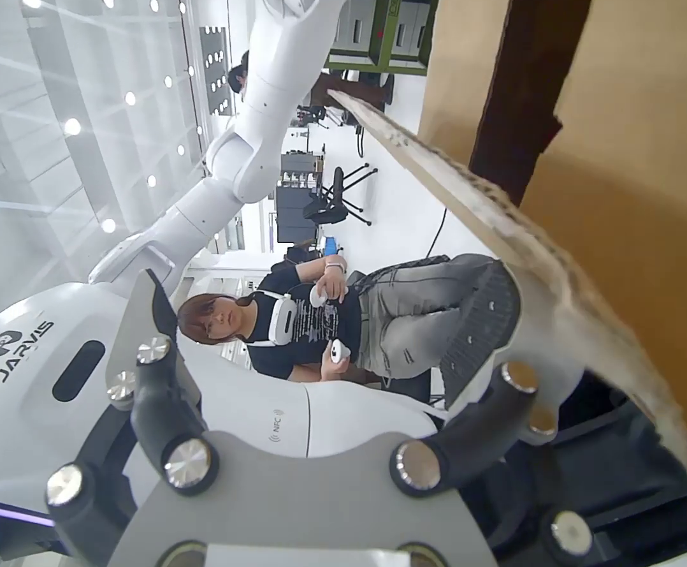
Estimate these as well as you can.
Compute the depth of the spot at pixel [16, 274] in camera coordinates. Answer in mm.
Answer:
about 3179 millimeters
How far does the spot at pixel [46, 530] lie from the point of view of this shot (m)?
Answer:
about 0.254 meters
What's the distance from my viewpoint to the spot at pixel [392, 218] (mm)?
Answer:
about 2542 millimeters
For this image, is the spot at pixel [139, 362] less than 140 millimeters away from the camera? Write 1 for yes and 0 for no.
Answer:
1
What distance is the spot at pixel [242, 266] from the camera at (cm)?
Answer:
about 604.1 centimeters
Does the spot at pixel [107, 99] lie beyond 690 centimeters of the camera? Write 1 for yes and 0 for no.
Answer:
0
